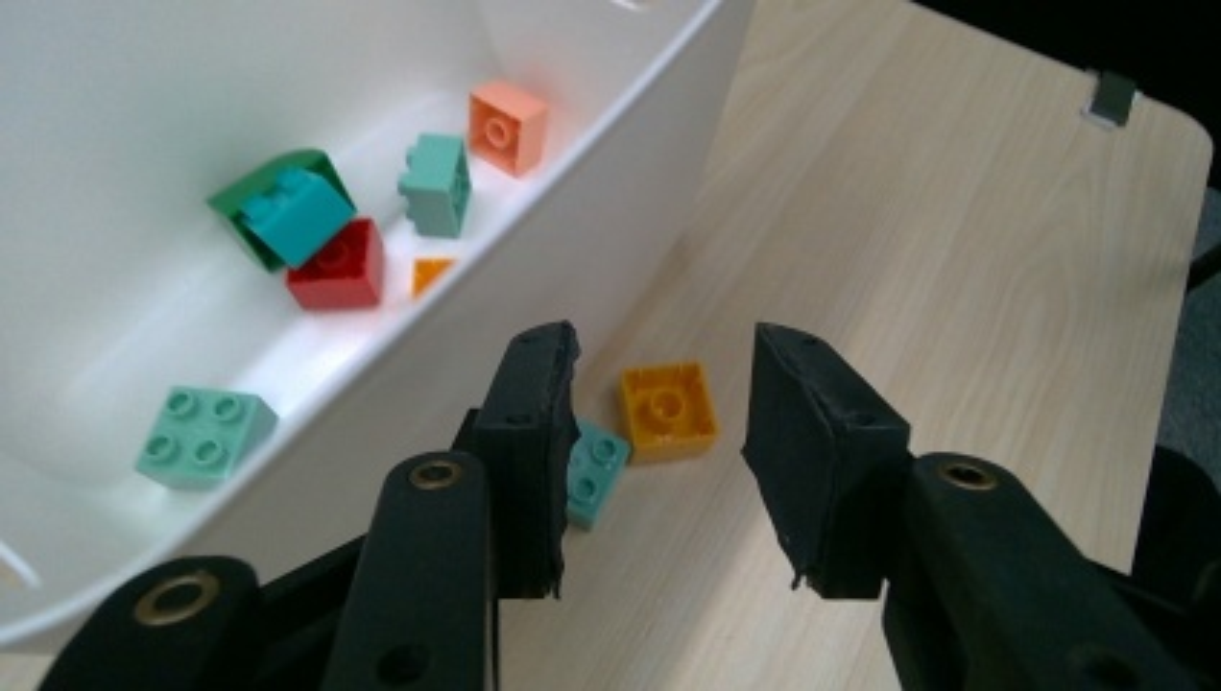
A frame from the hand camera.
the orange brick at [669, 407]_width:
35mm
the teal brick at [594, 467] camera range:
223mm
the orange brick at [669, 407] / the teal brick at [594, 467] distance:
39mm
